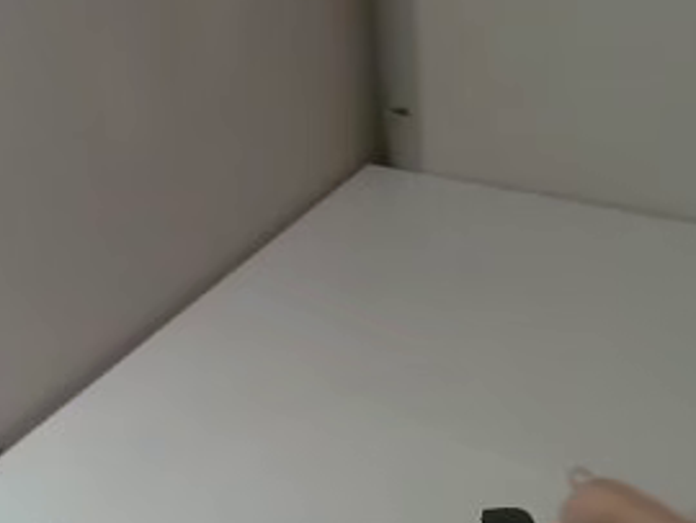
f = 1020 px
How much distance separates the camera from the point at (x=599, y=27)?
0.706 m
Find the real distance, not the image one, between the point at (x=658, y=158) and the point at (x=674, y=6).
0.109 m
depth of the point at (x=658, y=27)
0.687 m
Estimate the true distance between the point at (x=473, y=233) and the point at (x=658, y=27).
0.186 m
Checking: how far is the point at (x=599, y=27) from the point at (x=540, y=37)?
0.043 m
Looking at this photo, what's the depth of the point at (x=540, y=37)?
0.731 m
Give the depth of the point at (x=493, y=34) relative to the camera.
0.748 m
I need to know: is the point at (x=658, y=158) over 1.5 m from the camera? Reply YES or NO.
NO
